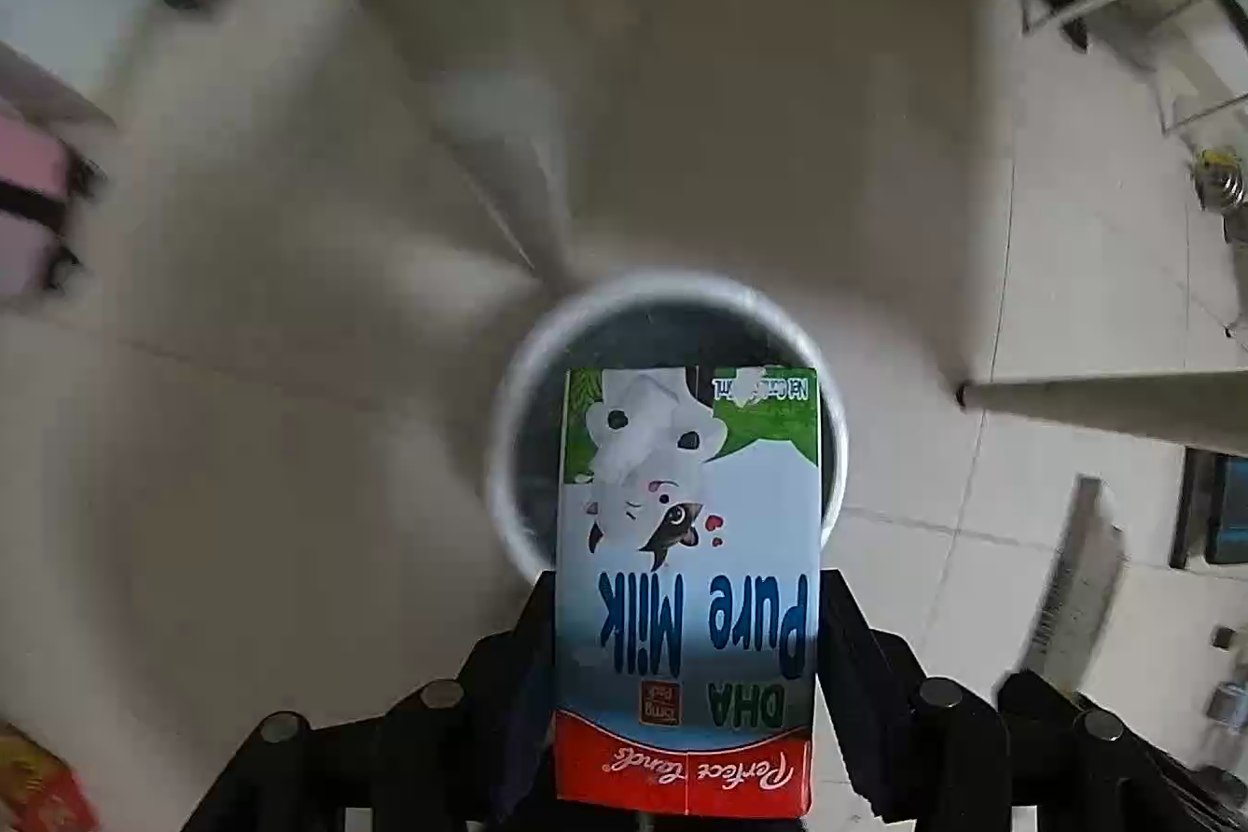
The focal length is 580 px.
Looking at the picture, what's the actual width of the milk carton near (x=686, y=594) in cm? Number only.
4.6
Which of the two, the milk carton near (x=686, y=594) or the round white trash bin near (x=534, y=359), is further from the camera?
round white trash bin
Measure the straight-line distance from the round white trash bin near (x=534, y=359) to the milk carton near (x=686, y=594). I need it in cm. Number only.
31.1
